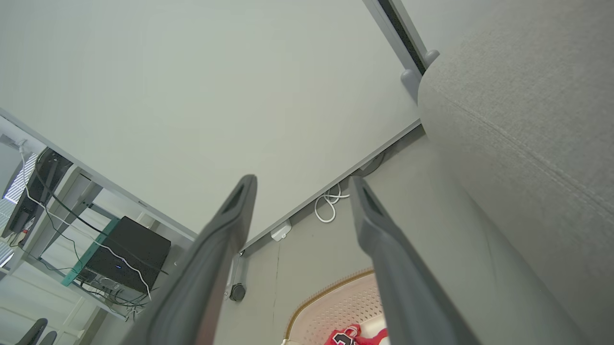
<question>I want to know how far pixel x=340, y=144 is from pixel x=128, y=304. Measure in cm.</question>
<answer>~196.3 centimetres</answer>
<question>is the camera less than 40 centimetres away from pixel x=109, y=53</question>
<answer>no</answer>
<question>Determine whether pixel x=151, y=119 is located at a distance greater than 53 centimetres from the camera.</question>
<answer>yes</answer>
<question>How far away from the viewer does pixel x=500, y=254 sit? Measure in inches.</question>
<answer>~17.6 inches</answer>
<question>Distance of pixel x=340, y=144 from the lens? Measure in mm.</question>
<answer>~784 millimetres</answer>
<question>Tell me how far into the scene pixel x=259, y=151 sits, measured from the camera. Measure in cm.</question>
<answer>~77.5 centimetres</answer>
